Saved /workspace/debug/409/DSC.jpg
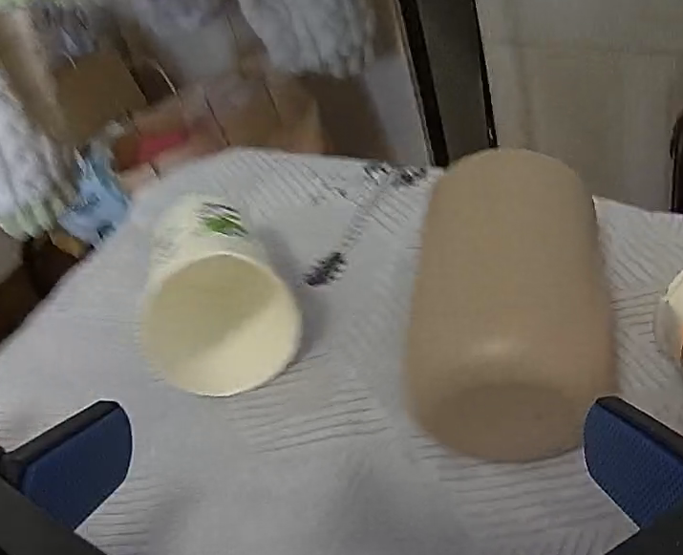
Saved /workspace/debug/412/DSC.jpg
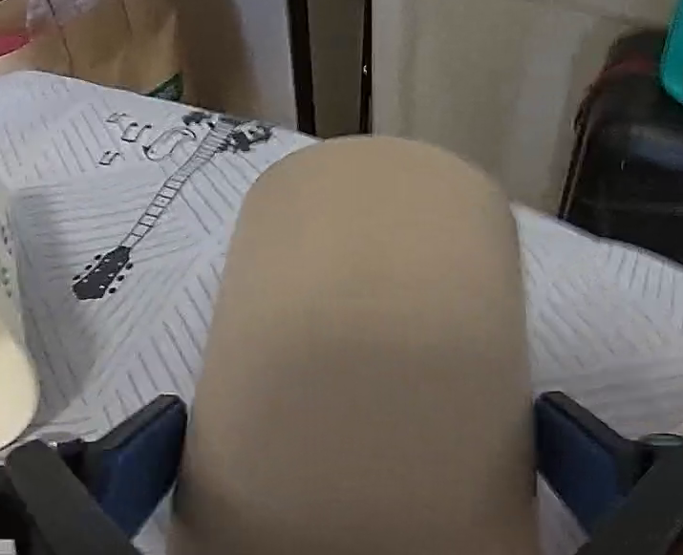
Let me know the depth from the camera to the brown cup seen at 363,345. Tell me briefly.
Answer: Looks like 11.4 centimetres.
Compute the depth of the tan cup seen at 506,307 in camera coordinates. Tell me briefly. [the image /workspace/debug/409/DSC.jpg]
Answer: 22.0 centimetres.
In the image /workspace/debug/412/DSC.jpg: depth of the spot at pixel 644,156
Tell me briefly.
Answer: The spot at pixel 644,156 sits about 53.9 centimetres away.
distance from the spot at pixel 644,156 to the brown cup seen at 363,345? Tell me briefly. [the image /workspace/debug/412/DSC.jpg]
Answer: It comes to 50.1 centimetres.
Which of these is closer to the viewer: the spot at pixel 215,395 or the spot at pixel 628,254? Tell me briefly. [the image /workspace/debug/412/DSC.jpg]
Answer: The closer one is the spot at pixel 215,395.
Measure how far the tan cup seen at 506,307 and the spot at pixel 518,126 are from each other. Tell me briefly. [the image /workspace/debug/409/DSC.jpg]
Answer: Close to 77.0 centimetres.
